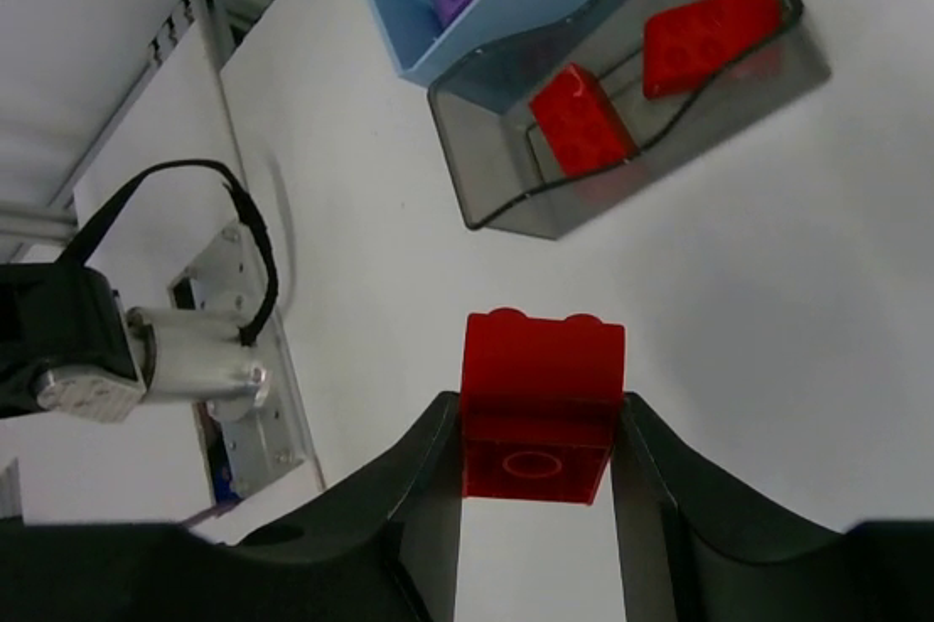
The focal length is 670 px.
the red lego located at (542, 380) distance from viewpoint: 0.129 metres
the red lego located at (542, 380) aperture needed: 0.032 metres
